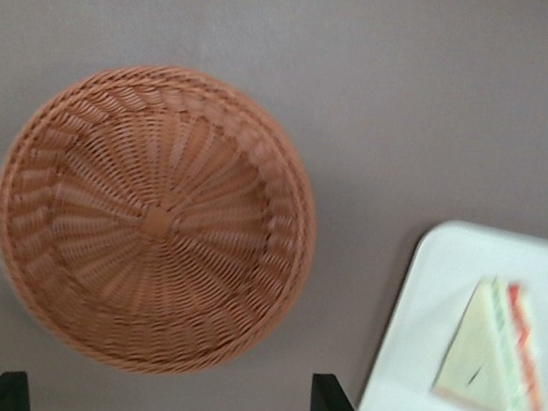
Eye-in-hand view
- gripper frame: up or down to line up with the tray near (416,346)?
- Move the gripper down.
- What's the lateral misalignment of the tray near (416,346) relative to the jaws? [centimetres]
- Something like 24.3 centimetres to the right.
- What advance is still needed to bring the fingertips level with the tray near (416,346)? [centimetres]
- Around 34.4 centimetres to go.
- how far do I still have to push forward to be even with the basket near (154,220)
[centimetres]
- 31.7 centimetres forward.
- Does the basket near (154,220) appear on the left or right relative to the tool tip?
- Left, as far as I can tell.
